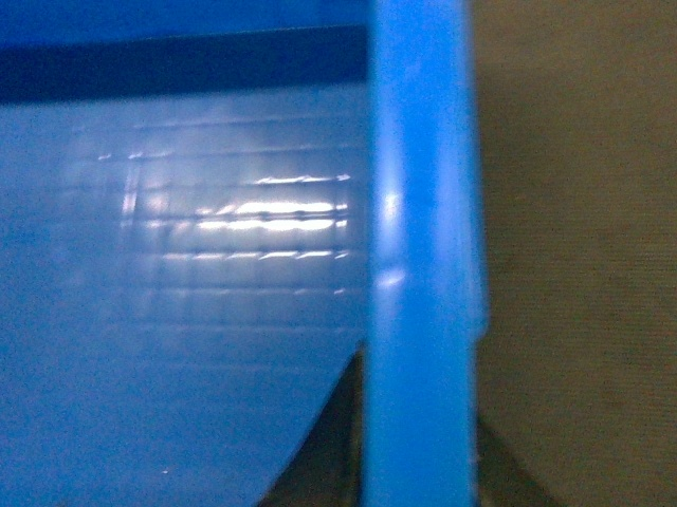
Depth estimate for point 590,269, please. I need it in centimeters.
Roughly 22.8 centimeters
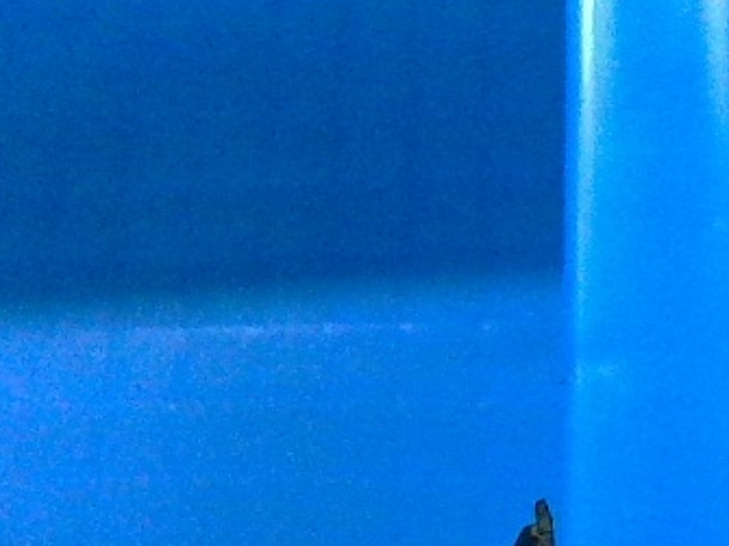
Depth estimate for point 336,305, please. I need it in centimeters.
Roughly 24.6 centimeters
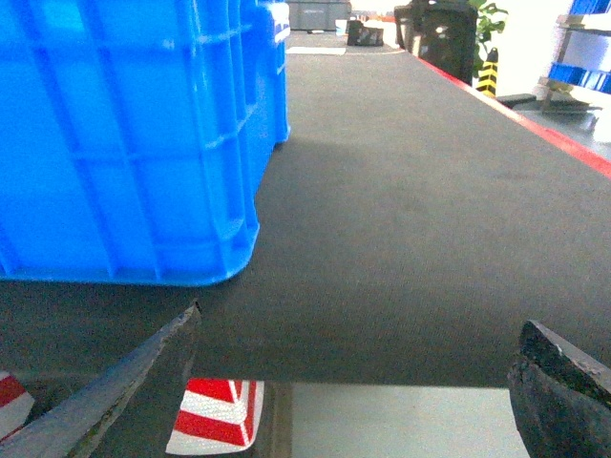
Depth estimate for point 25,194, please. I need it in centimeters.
Roughly 20.1 centimeters
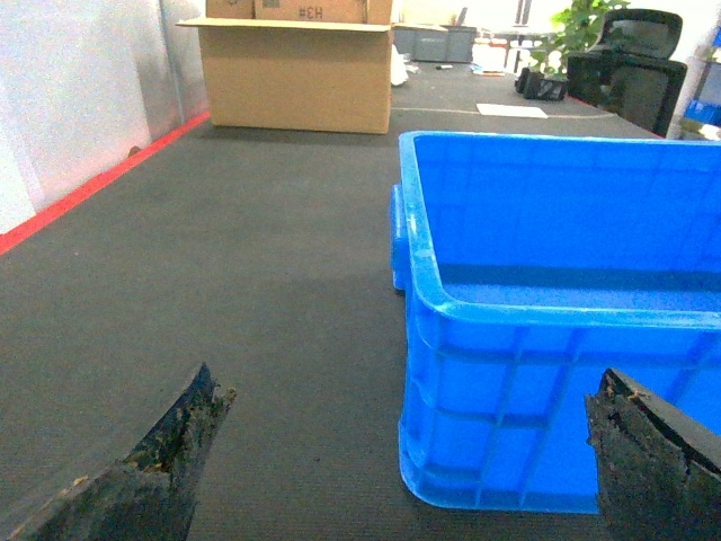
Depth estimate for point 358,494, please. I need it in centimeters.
Roughly 31.2 centimeters
